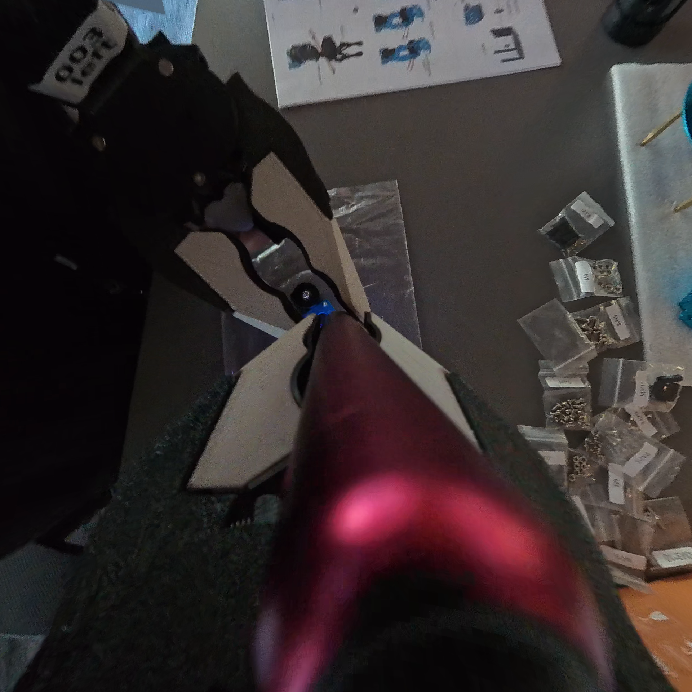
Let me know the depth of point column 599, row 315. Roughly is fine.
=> The depth of point column 599, row 315 is 25 centimeters.
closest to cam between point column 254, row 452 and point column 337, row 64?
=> Comparing point column 254, row 452 and point column 337, row 64, the smaller distance from the camera belongs to point column 254, row 452.
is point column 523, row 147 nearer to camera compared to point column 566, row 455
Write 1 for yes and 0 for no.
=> 0
